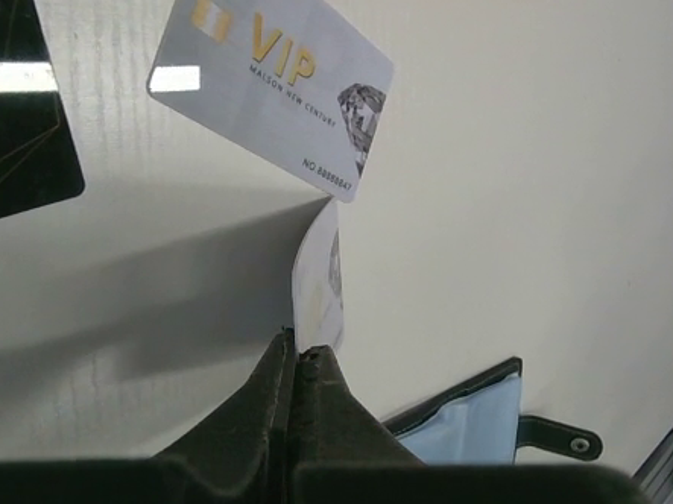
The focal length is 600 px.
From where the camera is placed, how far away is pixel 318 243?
0.199 m

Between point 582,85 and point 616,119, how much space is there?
0.197 ft

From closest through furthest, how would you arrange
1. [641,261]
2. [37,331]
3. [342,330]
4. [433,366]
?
[37,331]
[342,330]
[433,366]
[641,261]

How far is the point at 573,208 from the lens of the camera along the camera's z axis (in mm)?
357

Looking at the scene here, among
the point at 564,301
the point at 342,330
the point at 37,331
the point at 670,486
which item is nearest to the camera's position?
the point at 37,331

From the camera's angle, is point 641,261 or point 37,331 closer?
point 37,331

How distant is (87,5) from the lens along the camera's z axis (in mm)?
138

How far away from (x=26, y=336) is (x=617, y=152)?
37.3 cm

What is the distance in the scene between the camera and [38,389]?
0.142 meters

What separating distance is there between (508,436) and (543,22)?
215 mm

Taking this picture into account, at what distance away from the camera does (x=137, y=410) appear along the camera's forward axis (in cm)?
16.2

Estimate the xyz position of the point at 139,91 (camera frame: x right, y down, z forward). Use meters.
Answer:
(-0.049, -0.040, 0.150)

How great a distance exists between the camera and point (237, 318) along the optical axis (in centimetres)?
18.3

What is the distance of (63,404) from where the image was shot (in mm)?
147

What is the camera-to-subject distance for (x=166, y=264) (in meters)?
0.163

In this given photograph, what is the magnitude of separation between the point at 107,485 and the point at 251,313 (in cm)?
15.6

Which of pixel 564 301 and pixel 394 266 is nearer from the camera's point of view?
pixel 394 266

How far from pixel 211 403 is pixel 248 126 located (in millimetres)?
84

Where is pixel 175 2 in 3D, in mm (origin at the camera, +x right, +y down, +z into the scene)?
(-41, -63, 154)

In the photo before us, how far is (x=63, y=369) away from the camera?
14.6 centimetres

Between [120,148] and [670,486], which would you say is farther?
[670,486]

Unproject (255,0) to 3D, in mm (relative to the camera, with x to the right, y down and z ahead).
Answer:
(-23, -71, 171)

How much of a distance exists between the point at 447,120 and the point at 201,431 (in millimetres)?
191
